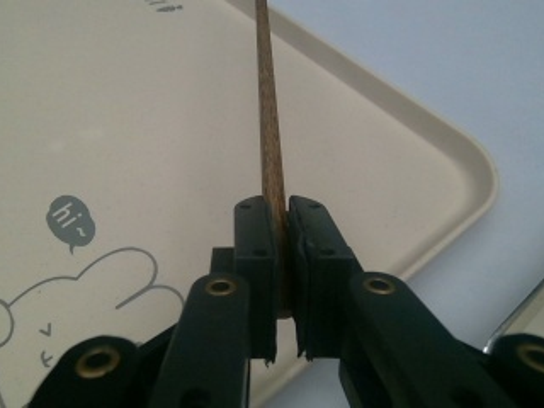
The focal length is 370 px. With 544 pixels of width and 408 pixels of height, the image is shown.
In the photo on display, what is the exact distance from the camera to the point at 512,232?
18.0 cm

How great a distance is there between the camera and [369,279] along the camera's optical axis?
0.07 meters

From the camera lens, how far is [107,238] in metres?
0.16

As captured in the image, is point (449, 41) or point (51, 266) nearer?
point (51, 266)

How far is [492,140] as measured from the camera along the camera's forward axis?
0.21 m

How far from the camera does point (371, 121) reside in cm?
21.3

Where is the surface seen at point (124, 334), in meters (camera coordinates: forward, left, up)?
(0.139, 0.057, -0.051)

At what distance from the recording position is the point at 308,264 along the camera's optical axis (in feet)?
0.26

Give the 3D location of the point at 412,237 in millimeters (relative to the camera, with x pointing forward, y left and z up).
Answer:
(171, -63, -15)

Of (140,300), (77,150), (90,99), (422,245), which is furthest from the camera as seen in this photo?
(90,99)

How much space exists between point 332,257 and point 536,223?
0.15m

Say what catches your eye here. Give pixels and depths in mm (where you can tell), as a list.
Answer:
- tray (410, 126): 210 mm
- chopstick (269, 126)

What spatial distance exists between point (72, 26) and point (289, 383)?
0.28m

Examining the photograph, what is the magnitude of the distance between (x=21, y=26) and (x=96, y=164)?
15.8 centimetres

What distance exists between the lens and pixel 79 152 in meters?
0.19

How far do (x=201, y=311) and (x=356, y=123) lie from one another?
17.3 centimetres

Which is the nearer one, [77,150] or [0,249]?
[0,249]

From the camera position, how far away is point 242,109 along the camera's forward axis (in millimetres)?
214
